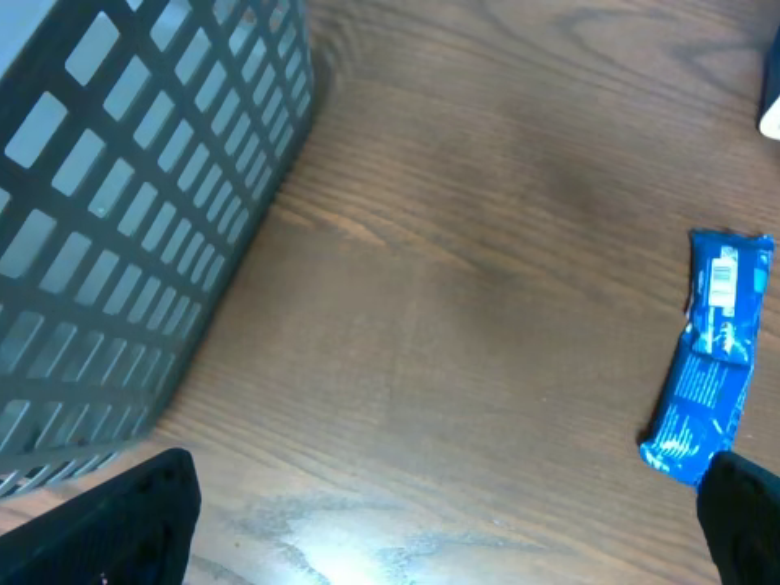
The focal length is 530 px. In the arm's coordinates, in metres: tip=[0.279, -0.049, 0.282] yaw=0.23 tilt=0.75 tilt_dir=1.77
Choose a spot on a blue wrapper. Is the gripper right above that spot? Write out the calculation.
Blue wrapper: at (712, 358)
Where the gripper would land: (428, 457)
Gap right in the picture ≈ 0.202 m
Gap up in the picture ≈ 0.071 m
Picture right, in the arm's axes = (cos(yaw), sin(yaw)) = (cos(0.23), sin(0.23)) = (0.974, 0.228)
Picture up, in the arm's axes = (-sin(yaw), cos(yaw)) = (-0.228, 0.974)
Move = gap right × picture right + gap up × picture up = 0.202 × (0.974, 0.228) + 0.071 × (-0.228, 0.974) = (0.181, 0.115) m
Target = tip + move = (0.279, -0.049) + (0.181, 0.115) = (0.460, 0.066) m
Length of the move = √(0.181² + 0.115²) = 0.214 m
Lined up (within 0.02 m)? 0.214 ≥ 0.02, so no
